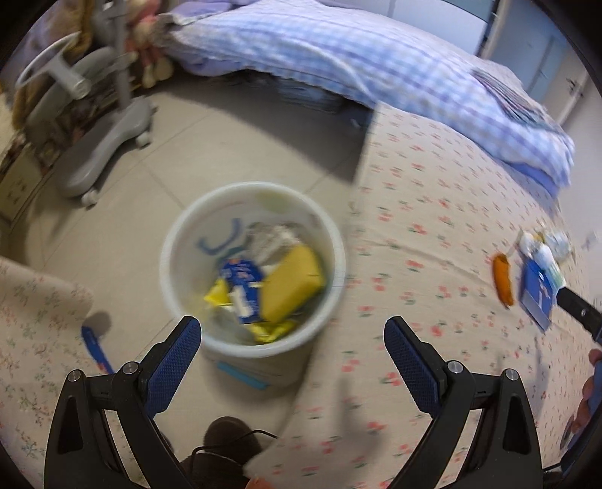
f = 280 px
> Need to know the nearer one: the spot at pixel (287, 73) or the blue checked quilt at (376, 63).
the blue checked quilt at (376, 63)
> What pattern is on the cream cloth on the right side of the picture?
small red flowers
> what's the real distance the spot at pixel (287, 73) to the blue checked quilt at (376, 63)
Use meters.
0.277 m
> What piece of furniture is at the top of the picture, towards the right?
a bed
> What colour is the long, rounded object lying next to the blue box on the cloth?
orange
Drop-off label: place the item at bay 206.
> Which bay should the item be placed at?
bay 206
